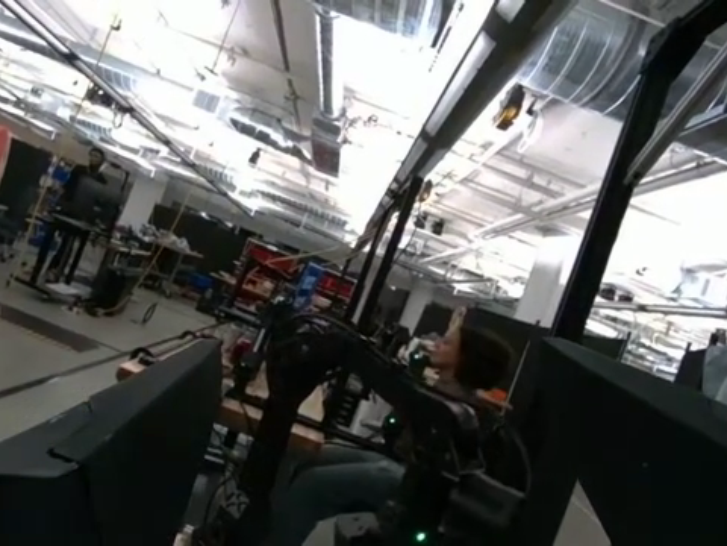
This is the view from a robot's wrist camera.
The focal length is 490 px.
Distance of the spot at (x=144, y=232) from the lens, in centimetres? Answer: 576.3 centimetres.
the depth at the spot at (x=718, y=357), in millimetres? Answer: 2309 millimetres.
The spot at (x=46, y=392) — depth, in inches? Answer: 126.8 inches.
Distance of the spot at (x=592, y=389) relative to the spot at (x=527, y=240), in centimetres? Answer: 583.5 centimetres.
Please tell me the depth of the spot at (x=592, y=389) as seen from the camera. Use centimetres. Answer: 8.8 centimetres.
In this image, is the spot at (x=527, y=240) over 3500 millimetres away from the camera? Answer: Yep.
